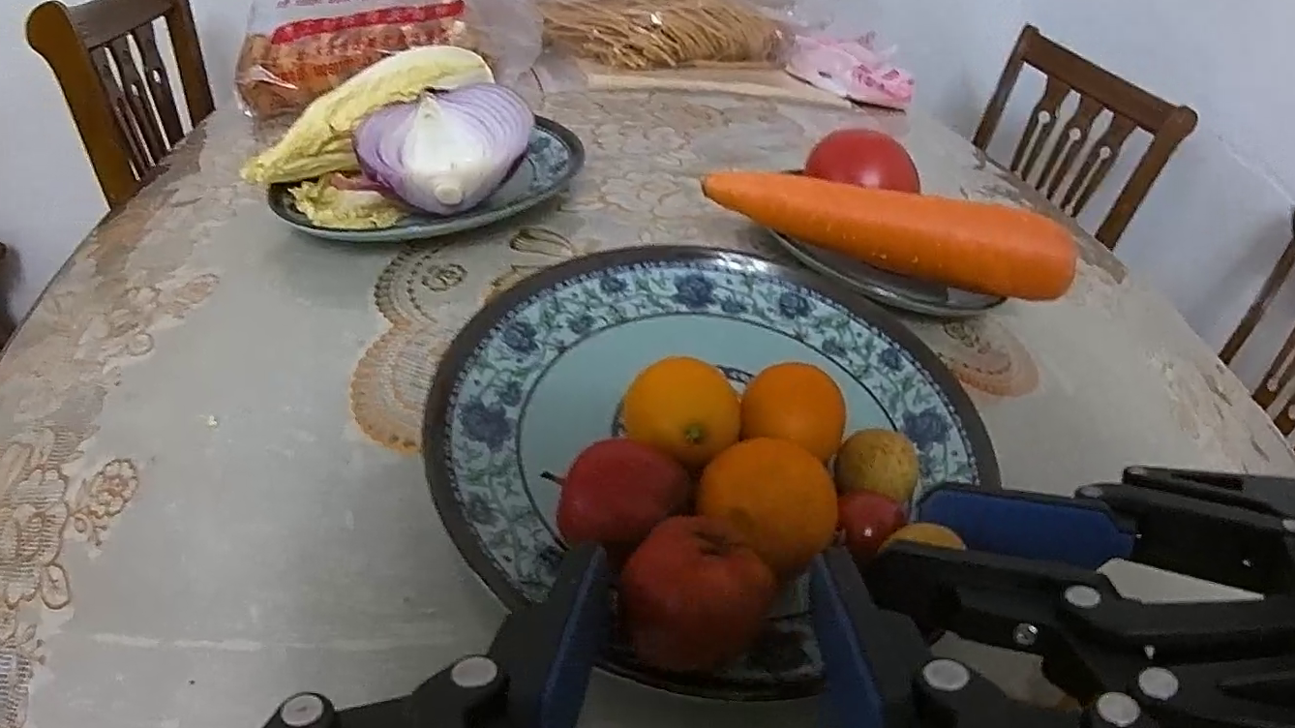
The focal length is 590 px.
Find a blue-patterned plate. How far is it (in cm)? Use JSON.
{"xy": [532, 381], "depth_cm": 18.5}
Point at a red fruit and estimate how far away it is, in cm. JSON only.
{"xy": [699, 591], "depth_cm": 10.5}
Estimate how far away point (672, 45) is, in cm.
49.6
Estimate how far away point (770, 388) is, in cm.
16.2
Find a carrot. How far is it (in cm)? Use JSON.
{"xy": [978, 246], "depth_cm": 23.9}
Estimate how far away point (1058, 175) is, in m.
0.911
